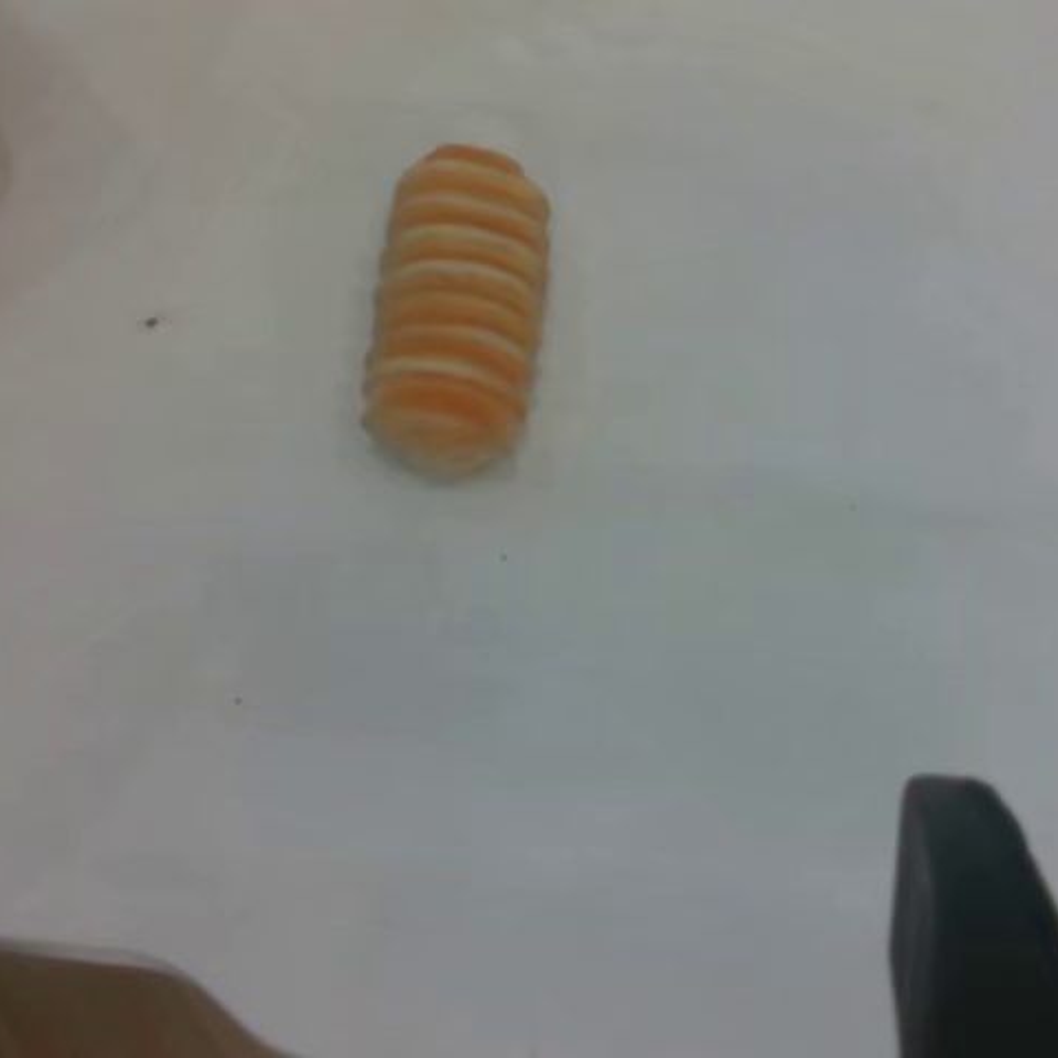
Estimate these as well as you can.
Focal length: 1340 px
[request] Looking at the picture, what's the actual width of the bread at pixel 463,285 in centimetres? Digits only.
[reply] 6
